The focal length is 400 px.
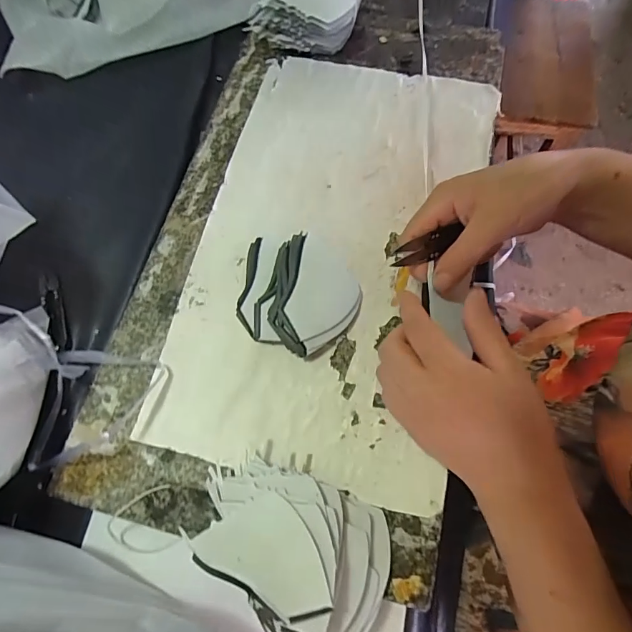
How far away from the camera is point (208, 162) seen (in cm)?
42.4

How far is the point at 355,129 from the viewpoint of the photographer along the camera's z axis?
17.11 inches

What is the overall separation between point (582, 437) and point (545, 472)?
0.123 meters

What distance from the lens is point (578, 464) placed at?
1.014 ft

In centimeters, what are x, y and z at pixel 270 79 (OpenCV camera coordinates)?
(-5.1, -26.5, 46.1)

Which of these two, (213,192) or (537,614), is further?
(213,192)

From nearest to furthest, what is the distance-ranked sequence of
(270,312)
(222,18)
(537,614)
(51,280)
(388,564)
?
1. (537,614)
2. (388,564)
3. (270,312)
4. (51,280)
5. (222,18)

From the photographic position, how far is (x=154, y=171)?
0.450 metres

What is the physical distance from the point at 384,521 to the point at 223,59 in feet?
1.698

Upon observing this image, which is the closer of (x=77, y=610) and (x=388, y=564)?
(x=77, y=610)

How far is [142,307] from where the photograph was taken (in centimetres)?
36.2

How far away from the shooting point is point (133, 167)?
0.455 metres

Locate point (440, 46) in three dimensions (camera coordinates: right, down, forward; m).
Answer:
(0.141, -0.306, 0.474)

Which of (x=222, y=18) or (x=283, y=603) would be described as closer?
(x=283, y=603)

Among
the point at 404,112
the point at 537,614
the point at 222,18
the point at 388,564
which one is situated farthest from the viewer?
the point at 222,18

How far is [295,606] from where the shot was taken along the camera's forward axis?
23.7 centimetres

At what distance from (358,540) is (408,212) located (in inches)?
11.32

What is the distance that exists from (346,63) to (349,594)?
20.14 inches

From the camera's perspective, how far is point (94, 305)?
15.98 inches

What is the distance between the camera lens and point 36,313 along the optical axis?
0.369m

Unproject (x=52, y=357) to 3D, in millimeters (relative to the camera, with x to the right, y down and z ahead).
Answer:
(-233, 37, 352)

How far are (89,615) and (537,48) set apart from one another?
3.570ft

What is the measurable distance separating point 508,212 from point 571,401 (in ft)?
0.575
